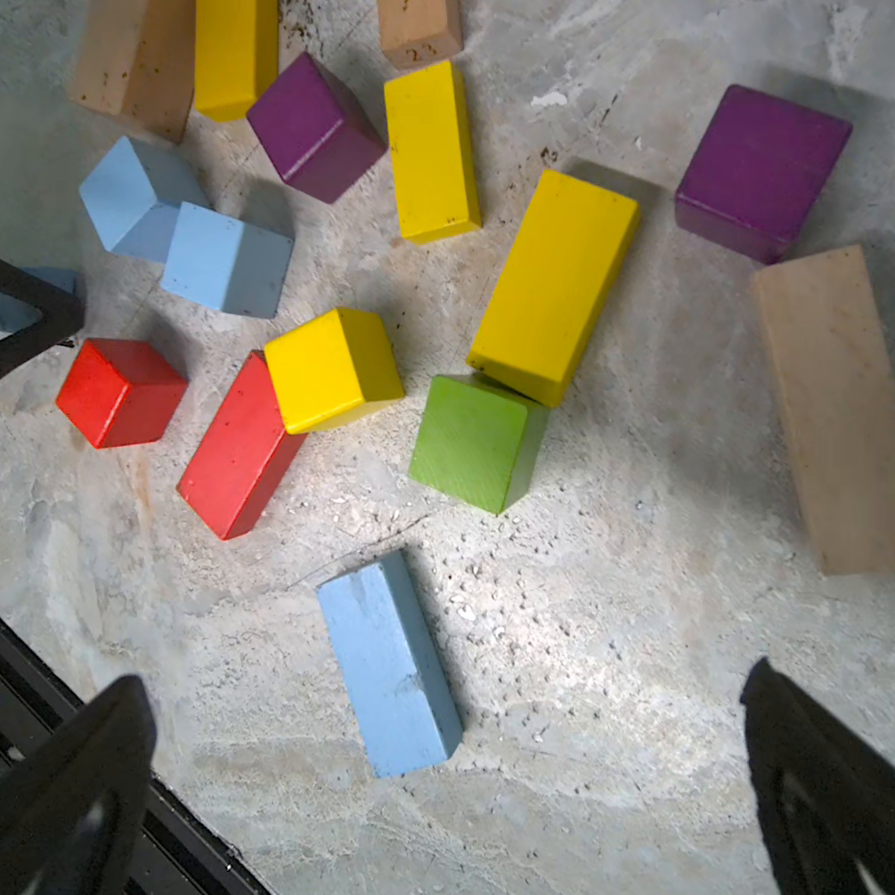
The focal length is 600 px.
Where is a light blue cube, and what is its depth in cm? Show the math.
Location: (386, 653)
Edges: (345, 681), (435, 651)
Size in pixels = √((435 − 345)² + (681 − 651)²) = 95 px
Real size ≈ 3.2 cm
Depth = focal length × real size ÷ size in pixels = 600 × 3.2 ÷ 95 = 20.2 cm
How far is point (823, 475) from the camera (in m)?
0.151
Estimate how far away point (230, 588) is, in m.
0.237
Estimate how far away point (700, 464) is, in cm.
17.5
